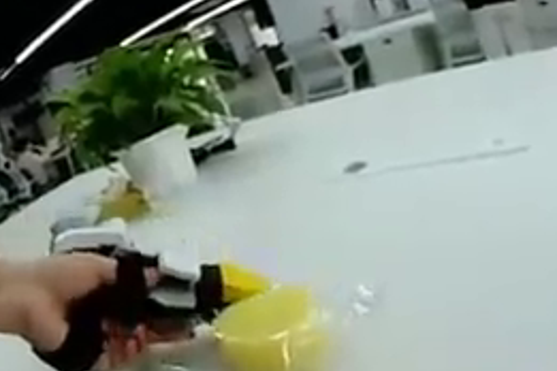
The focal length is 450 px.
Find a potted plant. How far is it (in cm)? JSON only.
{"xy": [146, 94], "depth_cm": 84.1}
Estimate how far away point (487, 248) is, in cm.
32.9
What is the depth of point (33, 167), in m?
5.235
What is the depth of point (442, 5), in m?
2.759
